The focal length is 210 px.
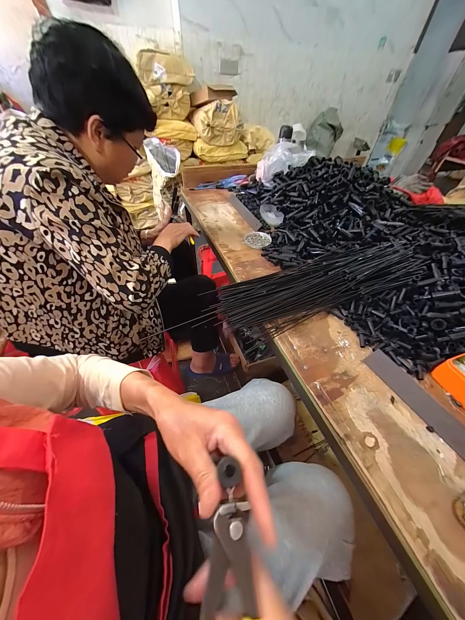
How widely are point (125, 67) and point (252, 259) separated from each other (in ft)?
1.615

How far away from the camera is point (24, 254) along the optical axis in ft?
1.471

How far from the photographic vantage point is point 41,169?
0.377 metres

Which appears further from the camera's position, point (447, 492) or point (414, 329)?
point (414, 329)

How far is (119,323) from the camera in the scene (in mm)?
595

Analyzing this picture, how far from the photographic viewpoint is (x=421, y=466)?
31.9 centimetres

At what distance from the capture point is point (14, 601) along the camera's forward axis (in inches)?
5.42

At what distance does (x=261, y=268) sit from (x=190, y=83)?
6.969 ft

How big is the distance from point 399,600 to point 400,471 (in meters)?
0.806

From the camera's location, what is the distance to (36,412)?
0.213 meters

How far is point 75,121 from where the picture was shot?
445 millimetres

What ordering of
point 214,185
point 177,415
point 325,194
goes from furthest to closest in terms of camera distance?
point 214,185, point 325,194, point 177,415

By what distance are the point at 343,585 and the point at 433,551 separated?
0.723 metres

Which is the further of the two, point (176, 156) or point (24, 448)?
point (176, 156)

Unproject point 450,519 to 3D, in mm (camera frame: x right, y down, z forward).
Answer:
(287, 275, 278)

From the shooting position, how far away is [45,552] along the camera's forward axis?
0.140 metres

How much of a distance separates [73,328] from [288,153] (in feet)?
3.213

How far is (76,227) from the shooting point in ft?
1.330

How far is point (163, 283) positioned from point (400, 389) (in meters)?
0.551

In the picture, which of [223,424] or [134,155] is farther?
[134,155]

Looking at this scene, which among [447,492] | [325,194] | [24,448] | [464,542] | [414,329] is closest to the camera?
[24,448]

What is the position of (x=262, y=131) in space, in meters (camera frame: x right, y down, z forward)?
(0.258, -1.512, 1.793)

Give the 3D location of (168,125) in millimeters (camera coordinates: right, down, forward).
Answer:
(-532, -1531, 1755)
